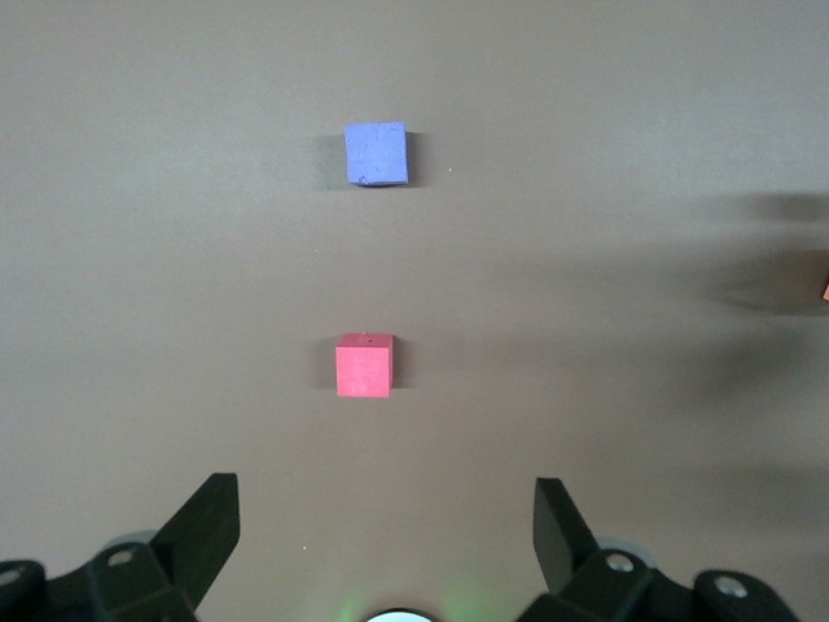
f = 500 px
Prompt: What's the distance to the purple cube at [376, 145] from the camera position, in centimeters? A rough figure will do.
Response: 52

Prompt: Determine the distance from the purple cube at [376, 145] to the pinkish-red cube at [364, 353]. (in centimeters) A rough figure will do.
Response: 22

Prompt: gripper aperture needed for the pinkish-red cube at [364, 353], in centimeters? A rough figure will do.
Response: 6

